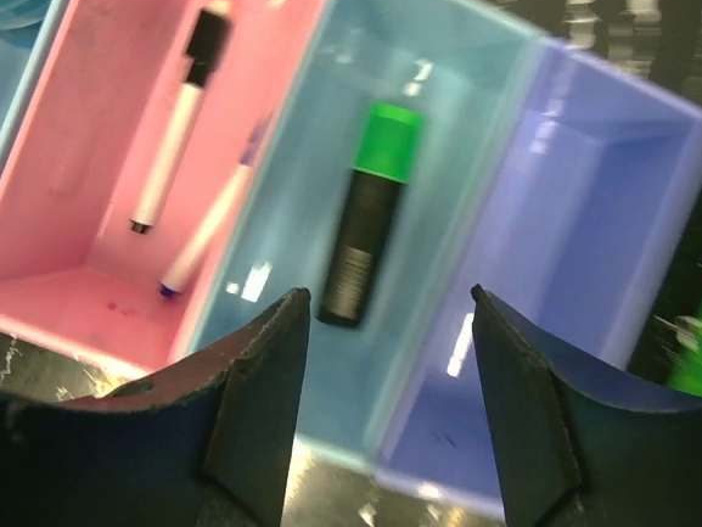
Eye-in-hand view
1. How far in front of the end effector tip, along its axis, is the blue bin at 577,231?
Roughly 7.4 cm.
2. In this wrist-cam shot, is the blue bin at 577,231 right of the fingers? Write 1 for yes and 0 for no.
1
